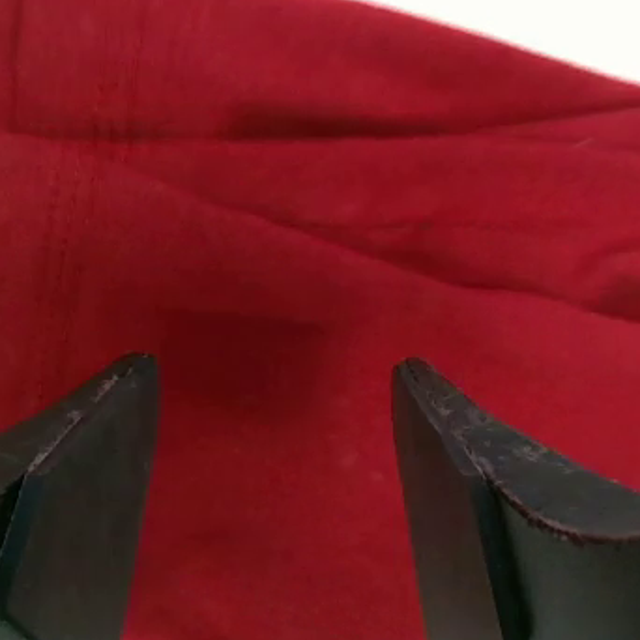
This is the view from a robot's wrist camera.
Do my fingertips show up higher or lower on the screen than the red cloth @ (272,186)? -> lower
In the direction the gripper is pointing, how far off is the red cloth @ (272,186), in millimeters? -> 38
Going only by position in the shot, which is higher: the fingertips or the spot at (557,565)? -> the fingertips
